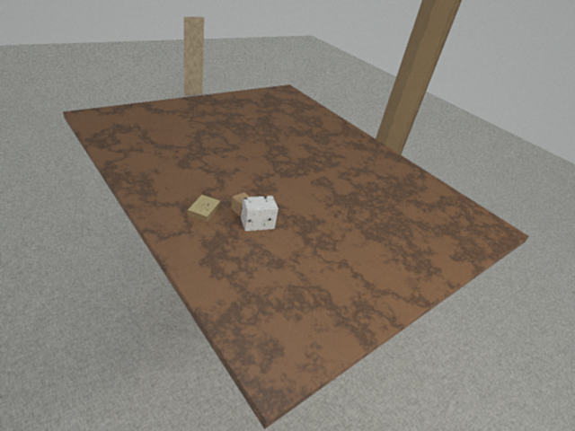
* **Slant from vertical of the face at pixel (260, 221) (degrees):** 0
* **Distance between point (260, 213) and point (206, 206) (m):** 0.169
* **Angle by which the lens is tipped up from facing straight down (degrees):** 52
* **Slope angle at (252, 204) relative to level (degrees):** 0
